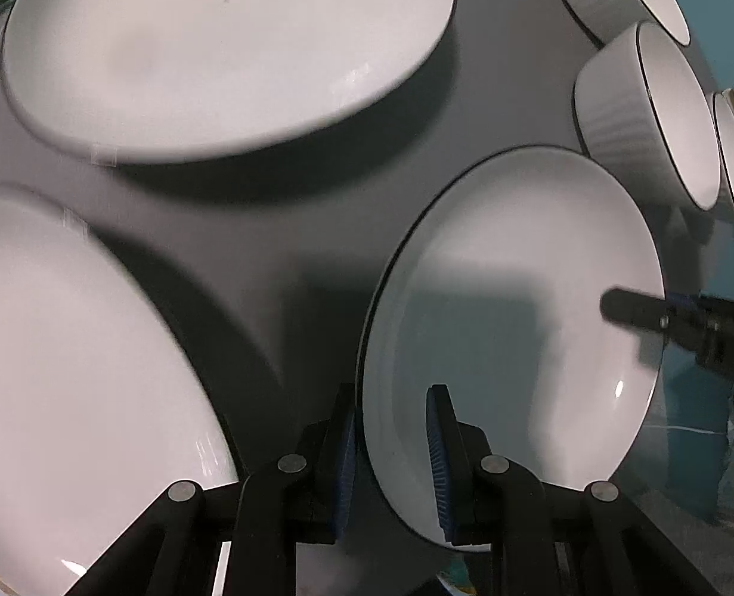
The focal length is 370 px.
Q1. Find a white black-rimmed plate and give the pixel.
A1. (519,316)

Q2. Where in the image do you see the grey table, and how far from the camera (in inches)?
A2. (250,232), 5 inches

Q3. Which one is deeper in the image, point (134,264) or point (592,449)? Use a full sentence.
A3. Depth comparison of point (592,449) and point (134,264): the farther is point (592,449).

